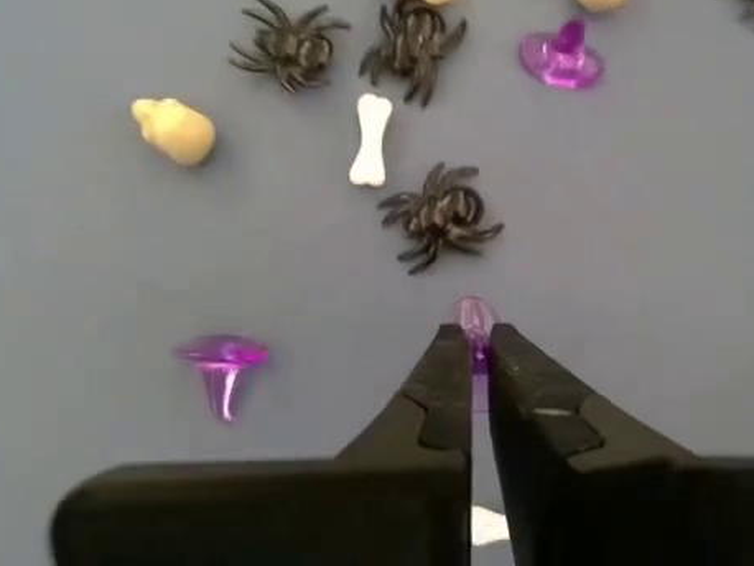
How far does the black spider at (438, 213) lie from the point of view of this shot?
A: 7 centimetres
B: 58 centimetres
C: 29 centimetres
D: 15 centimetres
D

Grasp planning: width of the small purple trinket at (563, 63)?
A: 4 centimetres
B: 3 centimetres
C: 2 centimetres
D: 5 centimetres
C

